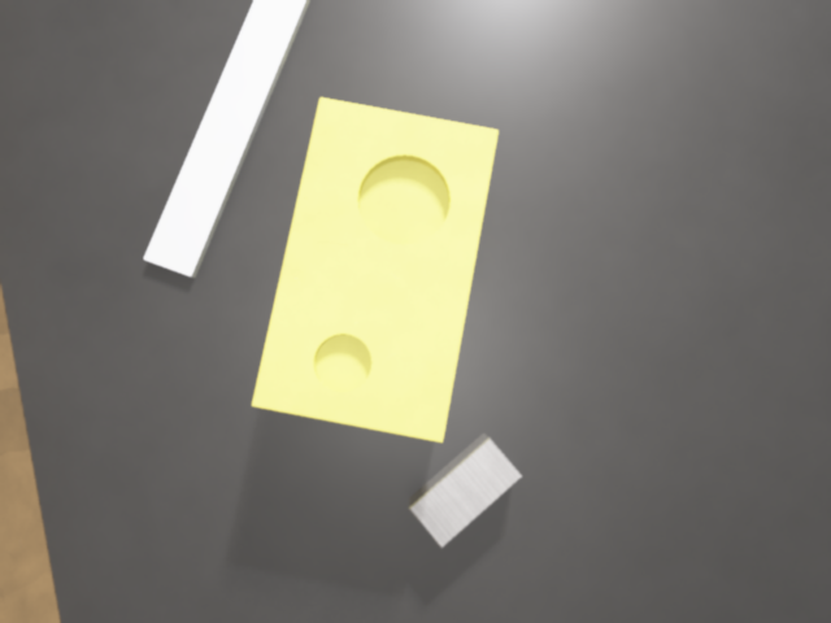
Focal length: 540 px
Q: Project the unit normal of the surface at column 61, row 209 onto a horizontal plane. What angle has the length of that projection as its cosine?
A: 90 degrees
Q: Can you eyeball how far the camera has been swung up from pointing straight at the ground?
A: 7 degrees
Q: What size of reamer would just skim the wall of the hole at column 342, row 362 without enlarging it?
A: 29 mm
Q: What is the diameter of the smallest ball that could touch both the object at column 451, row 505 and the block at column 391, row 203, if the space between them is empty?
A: 19 mm
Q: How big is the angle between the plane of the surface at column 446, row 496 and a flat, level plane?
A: 0 degrees
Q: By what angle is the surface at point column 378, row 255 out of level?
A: 0 degrees
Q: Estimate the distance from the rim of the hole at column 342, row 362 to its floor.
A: 6 mm
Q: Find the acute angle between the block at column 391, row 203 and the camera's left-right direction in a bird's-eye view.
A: 79 degrees
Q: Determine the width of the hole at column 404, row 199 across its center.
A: 47 mm
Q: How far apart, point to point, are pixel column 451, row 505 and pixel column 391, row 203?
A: 164 mm
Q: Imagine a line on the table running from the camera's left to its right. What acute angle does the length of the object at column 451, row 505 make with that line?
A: 40 degrees
